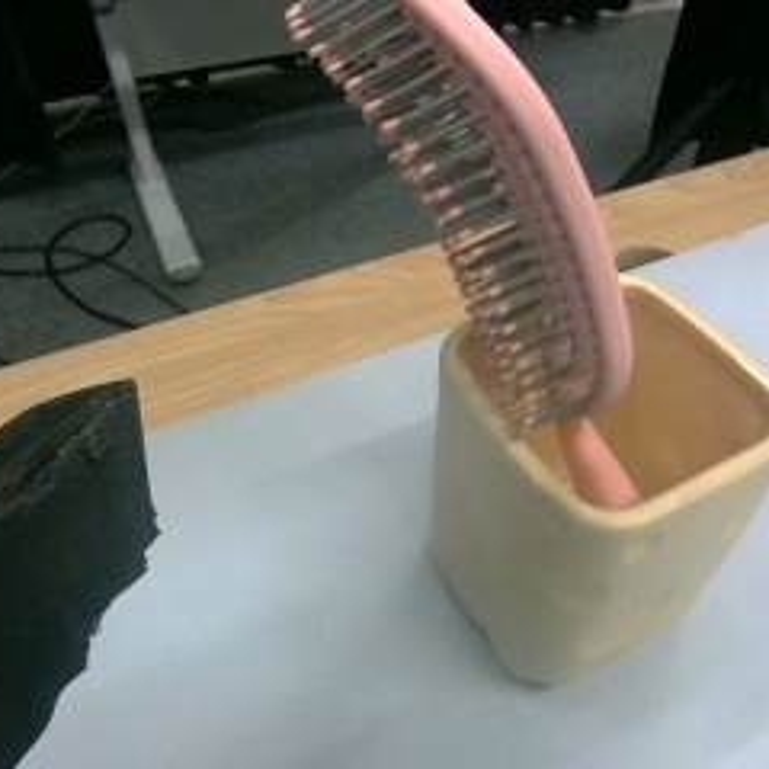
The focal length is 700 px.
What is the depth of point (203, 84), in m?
1.92
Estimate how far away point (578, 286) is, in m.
0.14
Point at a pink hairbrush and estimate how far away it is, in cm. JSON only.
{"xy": [424, 68], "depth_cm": 12.1}
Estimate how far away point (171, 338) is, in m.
0.39
